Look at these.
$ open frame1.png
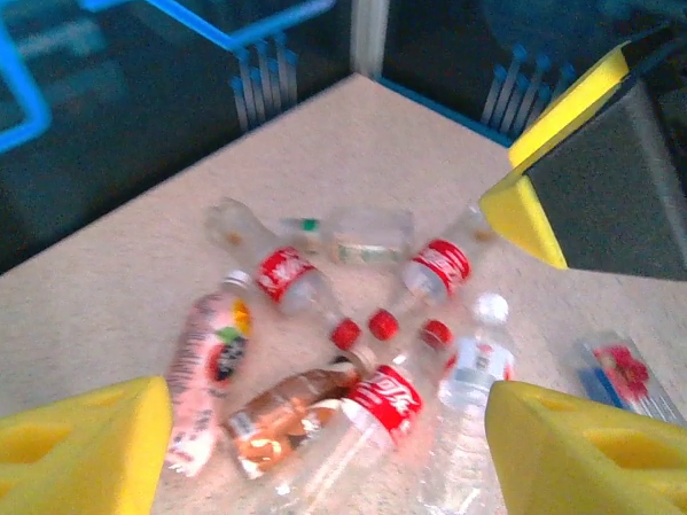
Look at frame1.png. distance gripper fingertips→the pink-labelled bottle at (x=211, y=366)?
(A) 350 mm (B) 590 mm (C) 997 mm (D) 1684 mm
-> (A)
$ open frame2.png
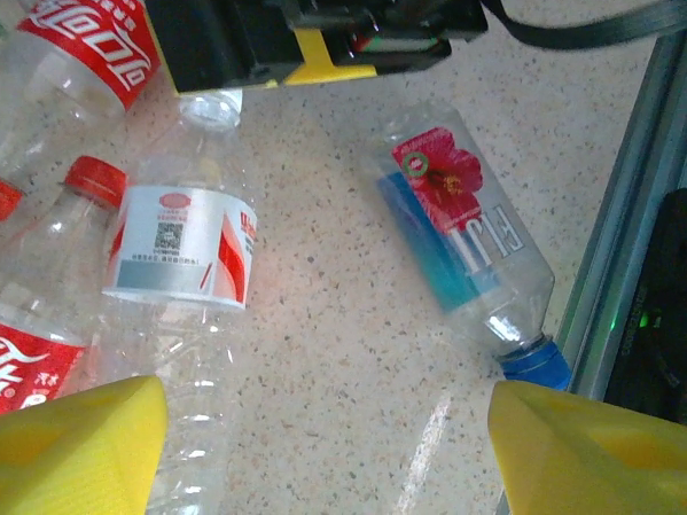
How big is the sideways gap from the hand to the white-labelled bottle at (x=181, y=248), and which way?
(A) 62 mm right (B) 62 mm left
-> (B)
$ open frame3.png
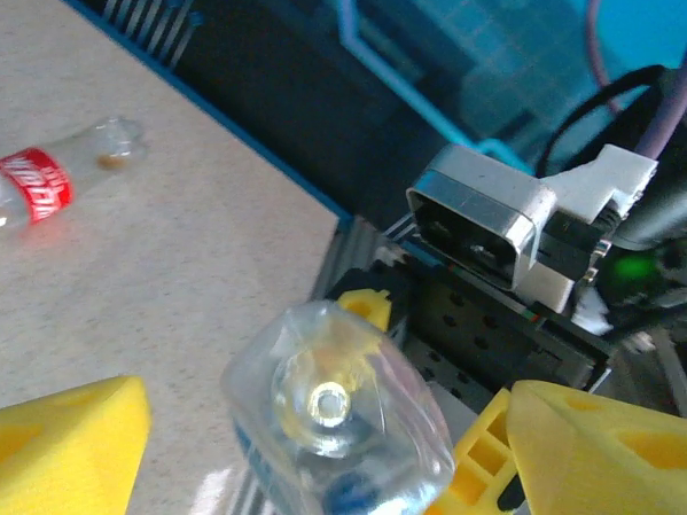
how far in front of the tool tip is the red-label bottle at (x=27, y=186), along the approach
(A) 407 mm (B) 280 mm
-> (B)
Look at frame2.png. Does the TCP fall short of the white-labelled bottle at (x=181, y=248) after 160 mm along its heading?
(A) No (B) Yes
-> (A)
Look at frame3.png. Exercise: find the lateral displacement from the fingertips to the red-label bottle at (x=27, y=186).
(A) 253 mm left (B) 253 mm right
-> (A)
